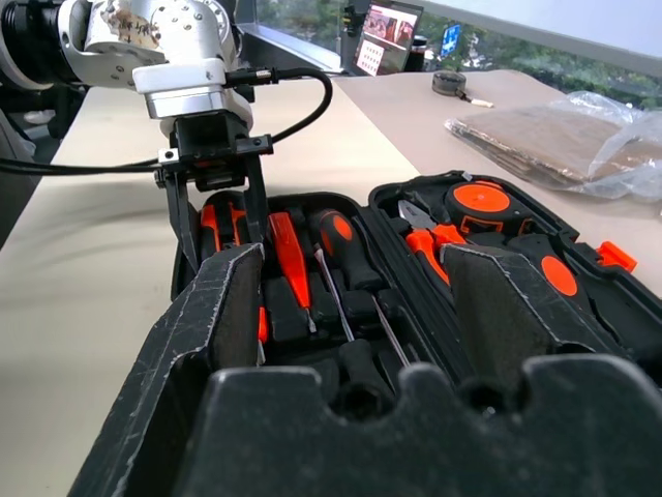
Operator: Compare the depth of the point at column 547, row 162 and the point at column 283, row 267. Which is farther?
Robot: the point at column 547, row 162
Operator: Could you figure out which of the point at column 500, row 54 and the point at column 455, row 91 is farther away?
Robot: the point at column 500, row 54
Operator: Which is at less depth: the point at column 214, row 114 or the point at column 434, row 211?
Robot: the point at column 214, row 114
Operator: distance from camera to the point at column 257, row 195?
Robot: 27.1 centimetres
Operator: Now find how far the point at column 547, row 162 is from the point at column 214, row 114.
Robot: 33.2 centimetres
